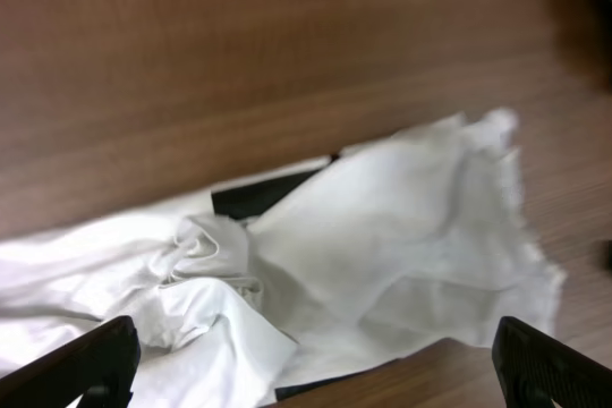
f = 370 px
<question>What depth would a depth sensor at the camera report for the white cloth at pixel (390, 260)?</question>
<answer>25.4 cm</answer>
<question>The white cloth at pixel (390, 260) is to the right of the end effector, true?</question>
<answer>yes</answer>
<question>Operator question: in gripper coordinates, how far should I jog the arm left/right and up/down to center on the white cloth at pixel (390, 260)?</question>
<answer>right 5.0 cm / down 7.3 cm</answer>
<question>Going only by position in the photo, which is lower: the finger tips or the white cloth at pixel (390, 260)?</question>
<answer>the finger tips</answer>
